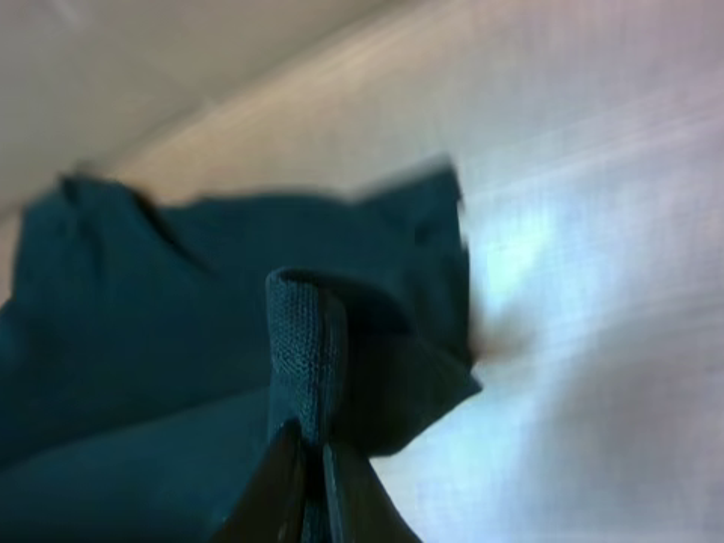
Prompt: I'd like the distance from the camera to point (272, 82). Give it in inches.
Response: Depth: 16.2 in.

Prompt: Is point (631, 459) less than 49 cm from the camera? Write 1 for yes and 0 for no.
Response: 1

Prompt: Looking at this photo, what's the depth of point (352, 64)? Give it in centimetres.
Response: Point (352, 64) sits about 38.5 cm away.

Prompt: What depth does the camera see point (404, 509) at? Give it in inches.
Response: That's 13.2 in.

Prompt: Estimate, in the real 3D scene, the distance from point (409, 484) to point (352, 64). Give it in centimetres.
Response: Best guess: 31.5 cm.

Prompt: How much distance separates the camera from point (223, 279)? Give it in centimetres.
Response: 37.9 cm or so.

